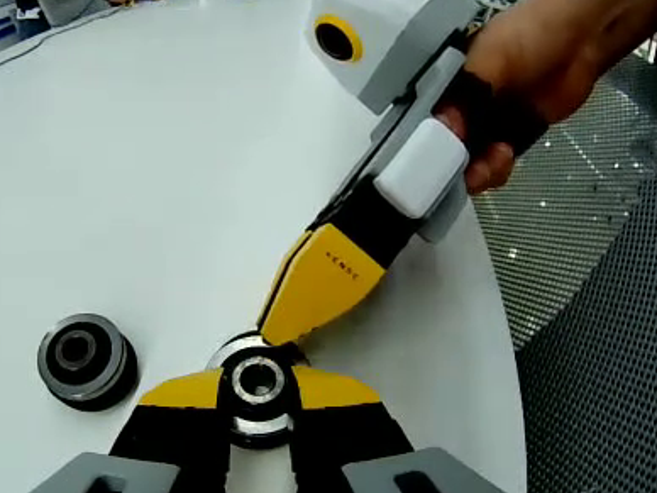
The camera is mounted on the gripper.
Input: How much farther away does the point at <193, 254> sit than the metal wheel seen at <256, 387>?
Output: ~6.1 centimeters
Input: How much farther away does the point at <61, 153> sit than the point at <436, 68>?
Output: ~12.3 centimeters
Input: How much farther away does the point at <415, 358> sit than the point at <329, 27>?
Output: ~2.7 centimeters
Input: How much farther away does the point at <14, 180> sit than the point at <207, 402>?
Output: ~12.5 centimeters
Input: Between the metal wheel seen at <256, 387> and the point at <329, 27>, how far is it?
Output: ~14.8 centimeters
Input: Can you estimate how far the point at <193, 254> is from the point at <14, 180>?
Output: ~19.8 centimeters
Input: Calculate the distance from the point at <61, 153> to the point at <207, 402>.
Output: ~28.7 centimeters
